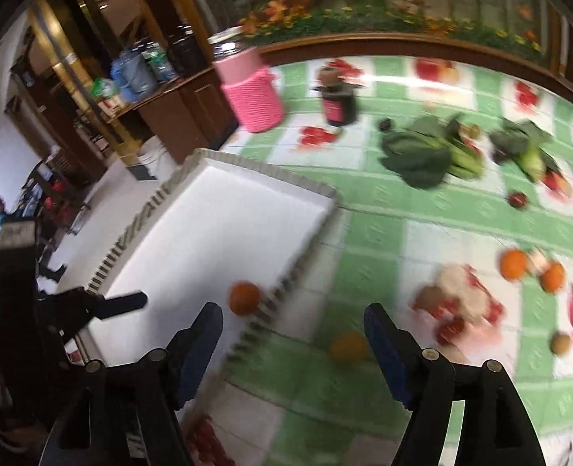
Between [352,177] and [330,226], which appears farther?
[352,177]

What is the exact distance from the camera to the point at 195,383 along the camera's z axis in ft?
0.23

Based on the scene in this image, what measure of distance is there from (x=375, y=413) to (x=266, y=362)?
103 mm

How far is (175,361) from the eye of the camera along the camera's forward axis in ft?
0.22

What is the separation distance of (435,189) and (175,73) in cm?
148.9

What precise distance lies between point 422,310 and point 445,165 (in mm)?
163

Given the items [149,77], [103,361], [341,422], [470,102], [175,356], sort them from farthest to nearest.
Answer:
[149,77] → [470,102] → [103,361] → [341,422] → [175,356]

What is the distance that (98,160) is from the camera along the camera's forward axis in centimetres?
272.4

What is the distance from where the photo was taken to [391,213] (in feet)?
0.76

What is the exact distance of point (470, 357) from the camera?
5.34 inches

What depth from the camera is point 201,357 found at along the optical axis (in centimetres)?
8.0

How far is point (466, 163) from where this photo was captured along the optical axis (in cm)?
21.2

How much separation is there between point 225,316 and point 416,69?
19.15 inches

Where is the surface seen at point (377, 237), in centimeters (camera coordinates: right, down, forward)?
(8.8, 0.4, 22.3)

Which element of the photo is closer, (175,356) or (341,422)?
(175,356)

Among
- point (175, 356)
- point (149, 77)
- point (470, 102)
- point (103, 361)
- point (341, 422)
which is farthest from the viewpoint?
point (149, 77)

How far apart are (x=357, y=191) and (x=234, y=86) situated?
24.2cm

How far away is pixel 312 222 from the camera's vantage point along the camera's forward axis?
25.1cm

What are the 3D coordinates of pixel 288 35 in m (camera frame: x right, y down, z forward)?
(0.001, -0.940, 0.869)

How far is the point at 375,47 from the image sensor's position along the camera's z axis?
778 millimetres

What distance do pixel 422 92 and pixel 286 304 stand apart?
417mm

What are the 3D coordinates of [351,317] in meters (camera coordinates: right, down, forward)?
(0.055, 0.071, 0.190)
